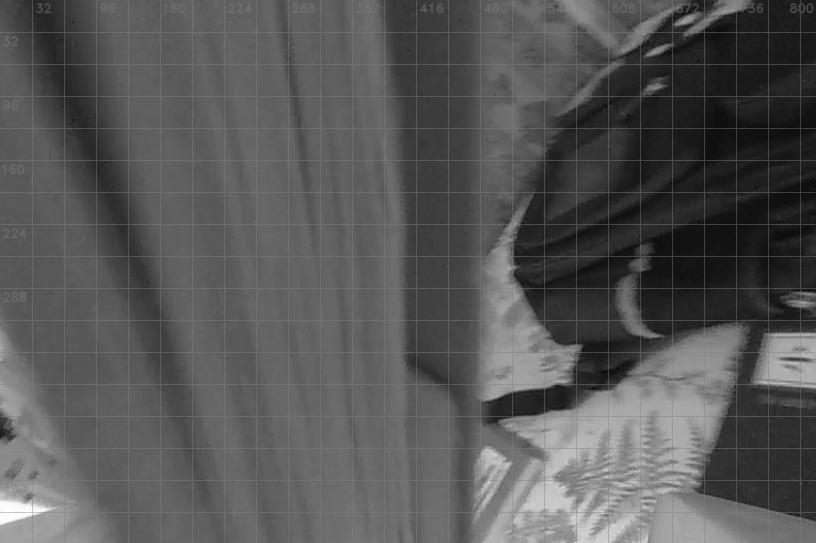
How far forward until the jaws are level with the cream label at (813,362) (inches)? About 7.0 in.
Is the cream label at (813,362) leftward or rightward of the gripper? My answer: right.
